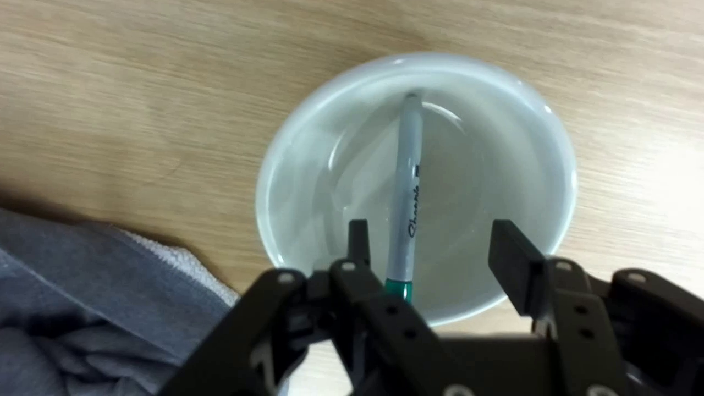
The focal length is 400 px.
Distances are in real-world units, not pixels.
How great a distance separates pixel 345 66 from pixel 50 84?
0.464ft

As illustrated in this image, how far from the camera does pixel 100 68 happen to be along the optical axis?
19.0 cm

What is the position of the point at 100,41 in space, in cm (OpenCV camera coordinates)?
(-11.6, -7.2, 18.4)

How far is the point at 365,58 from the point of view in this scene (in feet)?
0.62

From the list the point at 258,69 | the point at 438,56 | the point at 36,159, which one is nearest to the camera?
the point at 438,56

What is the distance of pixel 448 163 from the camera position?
21.1cm

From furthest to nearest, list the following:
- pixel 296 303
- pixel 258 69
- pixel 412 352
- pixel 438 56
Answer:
pixel 258 69, pixel 438 56, pixel 296 303, pixel 412 352

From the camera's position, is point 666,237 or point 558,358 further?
point 666,237

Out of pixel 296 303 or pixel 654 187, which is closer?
pixel 296 303

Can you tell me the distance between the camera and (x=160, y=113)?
0.661 feet

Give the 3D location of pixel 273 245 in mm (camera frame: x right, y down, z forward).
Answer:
(-34, 19, 167)

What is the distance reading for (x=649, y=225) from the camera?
0.799 feet

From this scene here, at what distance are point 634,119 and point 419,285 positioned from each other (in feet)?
0.46

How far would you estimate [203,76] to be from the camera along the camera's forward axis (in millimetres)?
193

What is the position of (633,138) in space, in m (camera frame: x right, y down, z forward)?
(0.147, -0.032, 0.214)

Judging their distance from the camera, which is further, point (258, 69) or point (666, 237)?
point (666, 237)

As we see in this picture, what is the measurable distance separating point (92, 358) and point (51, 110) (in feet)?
0.45

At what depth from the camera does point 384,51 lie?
0.19m

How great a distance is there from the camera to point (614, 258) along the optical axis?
25.6 cm

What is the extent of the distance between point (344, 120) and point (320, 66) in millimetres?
29

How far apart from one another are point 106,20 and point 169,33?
2.7cm

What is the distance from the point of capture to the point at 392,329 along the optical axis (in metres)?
0.09

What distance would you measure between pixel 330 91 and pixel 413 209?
7.0 cm
